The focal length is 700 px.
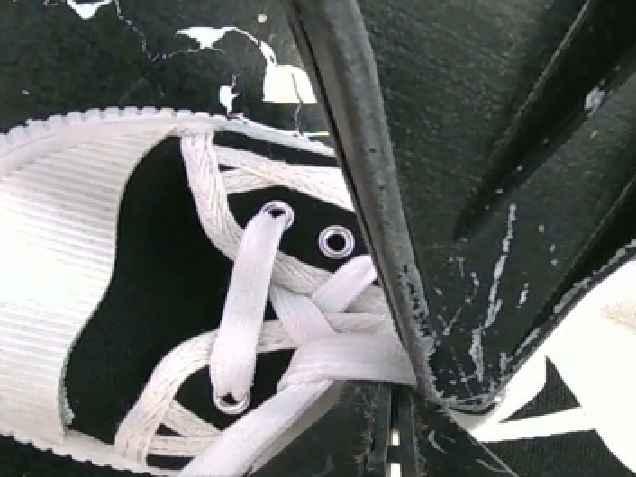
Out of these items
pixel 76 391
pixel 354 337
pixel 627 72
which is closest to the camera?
pixel 627 72

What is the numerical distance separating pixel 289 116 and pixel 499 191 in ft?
0.49

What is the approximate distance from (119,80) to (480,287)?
6.35 inches

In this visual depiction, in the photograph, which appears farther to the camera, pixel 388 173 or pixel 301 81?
pixel 301 81

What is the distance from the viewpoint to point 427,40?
0.235 ft

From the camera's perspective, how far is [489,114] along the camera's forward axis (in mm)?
77

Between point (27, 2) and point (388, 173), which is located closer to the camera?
point (388, 173)

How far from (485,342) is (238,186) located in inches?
3.77

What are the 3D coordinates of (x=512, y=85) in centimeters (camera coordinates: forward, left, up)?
(7.6, -2.1, 1.7)

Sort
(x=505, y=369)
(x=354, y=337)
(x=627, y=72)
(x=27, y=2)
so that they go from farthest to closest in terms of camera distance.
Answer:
1. (x=27, y=2)
2. (x=354, y=337)
3. (x=505, y=369)
4. (x=627, y=72)

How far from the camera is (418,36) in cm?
7.1

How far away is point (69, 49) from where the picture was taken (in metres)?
0.22

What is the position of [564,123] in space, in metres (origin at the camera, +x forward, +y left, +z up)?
(0.077, -0.028, 0.013)

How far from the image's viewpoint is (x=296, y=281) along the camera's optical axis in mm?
166

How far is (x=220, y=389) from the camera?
0.516 feet

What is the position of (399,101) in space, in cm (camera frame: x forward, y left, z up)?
(7.4, -0.9, 1.4)

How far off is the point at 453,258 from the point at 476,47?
0.085ft

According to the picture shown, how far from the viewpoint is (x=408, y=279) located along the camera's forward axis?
8.6cm

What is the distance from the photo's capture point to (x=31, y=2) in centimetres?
22.0

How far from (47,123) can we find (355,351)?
10.3 cm

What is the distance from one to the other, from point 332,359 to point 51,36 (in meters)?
0.14

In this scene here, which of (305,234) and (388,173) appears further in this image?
(305,234)

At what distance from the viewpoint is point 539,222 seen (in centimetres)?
8.6
